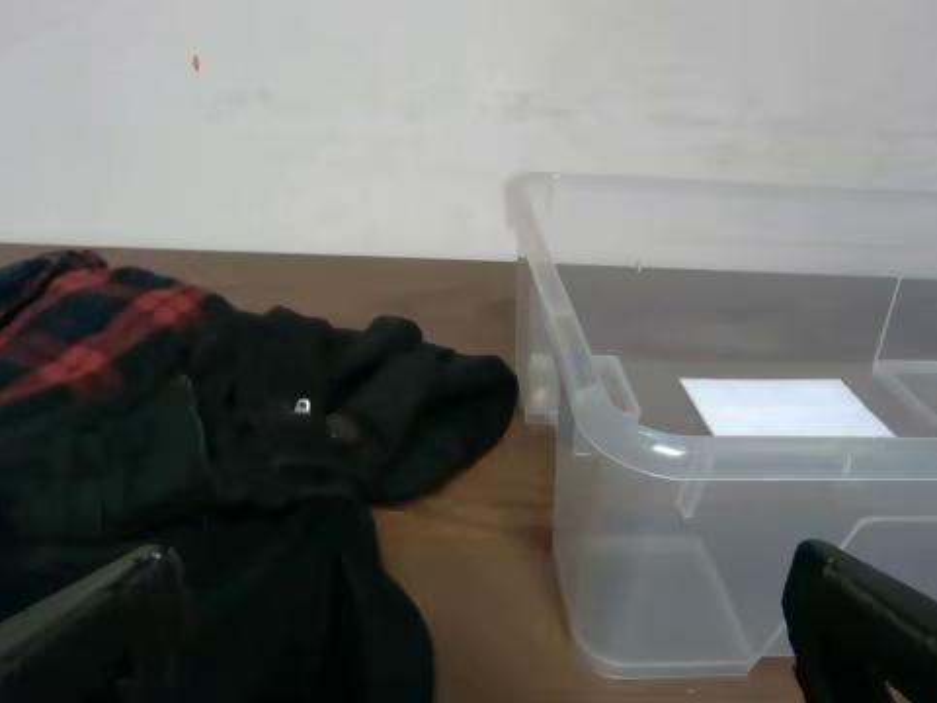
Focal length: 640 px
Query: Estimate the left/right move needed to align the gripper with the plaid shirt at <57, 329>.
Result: 254 millimetres to the left.
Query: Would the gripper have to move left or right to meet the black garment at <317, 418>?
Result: Left.
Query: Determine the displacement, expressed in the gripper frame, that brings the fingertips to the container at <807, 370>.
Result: 244 millimetres to the right, then 140 millimetres down, then 335 millimetres forward.
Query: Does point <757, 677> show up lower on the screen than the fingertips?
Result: Yes.
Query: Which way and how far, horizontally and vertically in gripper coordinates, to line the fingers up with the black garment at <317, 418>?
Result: 71 millimetres to the left, then 85 millimetres down.
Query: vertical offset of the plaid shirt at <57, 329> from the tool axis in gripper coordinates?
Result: 85 millimetres down.
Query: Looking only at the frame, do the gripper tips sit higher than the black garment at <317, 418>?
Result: No.
